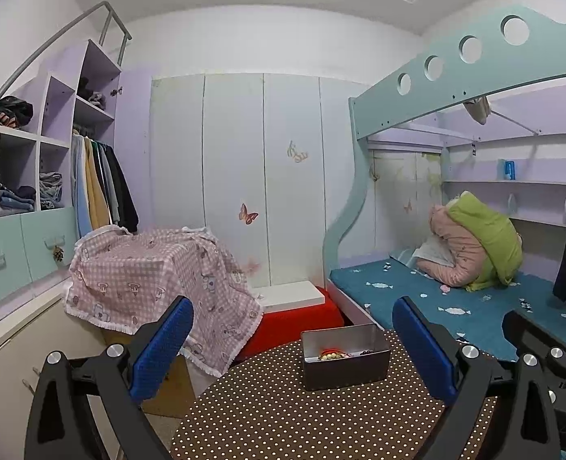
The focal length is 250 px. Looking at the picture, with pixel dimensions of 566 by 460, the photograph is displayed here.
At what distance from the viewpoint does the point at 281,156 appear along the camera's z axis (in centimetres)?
156.5

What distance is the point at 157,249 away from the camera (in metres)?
0.895

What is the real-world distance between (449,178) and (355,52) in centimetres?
130.6

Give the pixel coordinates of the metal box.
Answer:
(344, 355)

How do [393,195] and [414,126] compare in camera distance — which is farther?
[393,195]

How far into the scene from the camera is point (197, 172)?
1.473 m

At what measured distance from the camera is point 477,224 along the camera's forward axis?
44.23 inches

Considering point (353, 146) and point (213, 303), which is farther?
point (353, 146)

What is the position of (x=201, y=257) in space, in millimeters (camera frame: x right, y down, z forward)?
(-392, 133, 1155)

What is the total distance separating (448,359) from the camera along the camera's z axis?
60mm

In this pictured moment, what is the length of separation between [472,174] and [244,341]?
2.000m

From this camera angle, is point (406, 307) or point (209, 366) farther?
point (209, 366)

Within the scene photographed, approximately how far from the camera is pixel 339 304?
149.0 centimetres

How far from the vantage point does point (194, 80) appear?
1.370 meters

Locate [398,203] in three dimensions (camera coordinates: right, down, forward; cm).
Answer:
(88.4, -20.0, 177.3)

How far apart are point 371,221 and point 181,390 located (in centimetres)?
159.5

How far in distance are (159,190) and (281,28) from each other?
146.9 centimetres

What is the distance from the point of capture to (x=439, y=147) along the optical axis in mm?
1763
